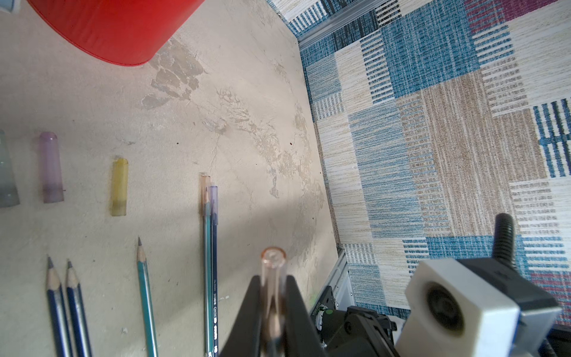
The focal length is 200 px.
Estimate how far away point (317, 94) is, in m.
0.719
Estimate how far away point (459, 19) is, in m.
0.514
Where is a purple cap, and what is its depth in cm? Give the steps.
Location: (51, 167)
Endpoints: (45, 131), (53, 202)
Apparent span = √((53 − 45)² + (202 − 131)²) = 71 px
Physical span ≈ 4.9 cm
Depth = focal length × physical span / apparent span = 200 × 4.9 / 71 = 13.8 cm
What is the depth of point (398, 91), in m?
0.591
